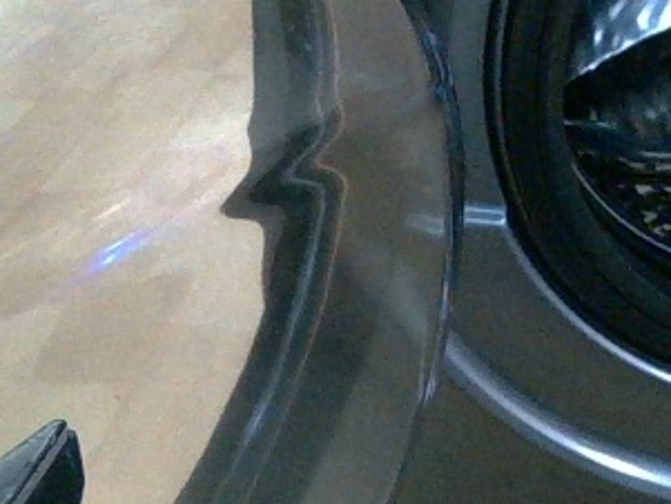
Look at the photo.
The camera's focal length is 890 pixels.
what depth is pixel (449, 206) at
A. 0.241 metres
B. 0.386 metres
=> A.
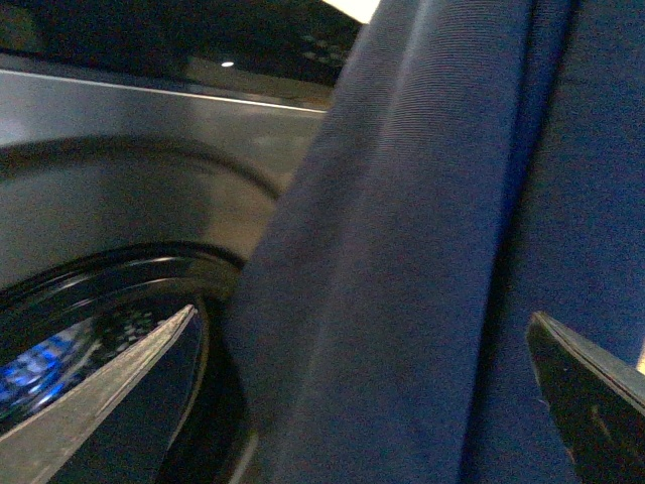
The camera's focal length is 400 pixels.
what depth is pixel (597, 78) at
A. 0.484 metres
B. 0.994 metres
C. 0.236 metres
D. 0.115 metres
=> D.
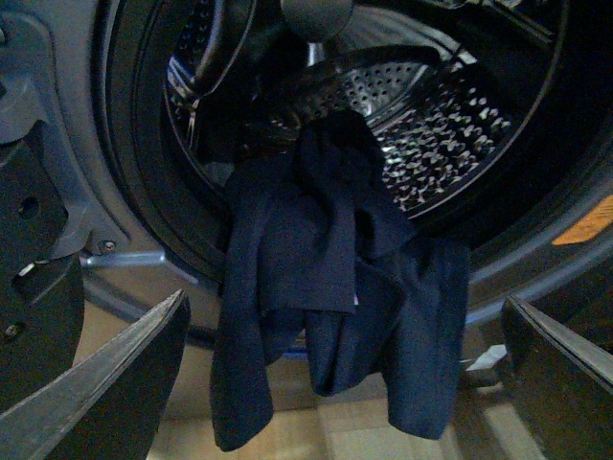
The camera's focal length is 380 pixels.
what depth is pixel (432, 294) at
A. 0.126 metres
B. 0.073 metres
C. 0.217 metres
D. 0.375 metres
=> D.
